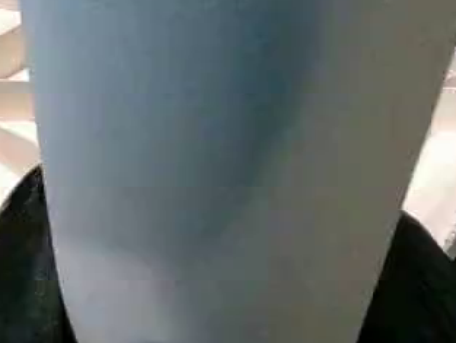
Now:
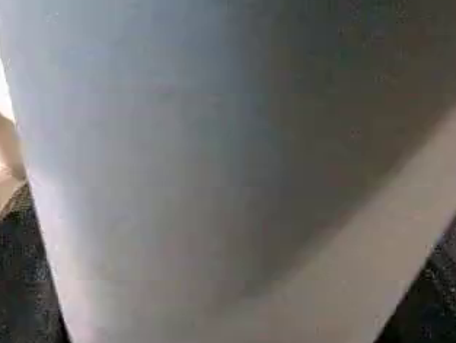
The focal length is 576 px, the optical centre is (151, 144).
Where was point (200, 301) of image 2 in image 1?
out of view
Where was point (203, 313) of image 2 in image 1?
out of view
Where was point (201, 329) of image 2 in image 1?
out of view
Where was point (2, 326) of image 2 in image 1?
on the gripper
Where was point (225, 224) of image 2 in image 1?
out of view
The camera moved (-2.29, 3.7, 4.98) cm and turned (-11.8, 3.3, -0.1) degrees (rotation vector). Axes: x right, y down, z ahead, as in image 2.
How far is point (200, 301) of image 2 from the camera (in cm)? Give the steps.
In image 1: out of view, so can't triangulate
Estimated depth: about 6.1 cm
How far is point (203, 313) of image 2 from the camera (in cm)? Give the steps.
In image 1: out of view, so can't triangulate
Estimated depth: about 6.2 cm
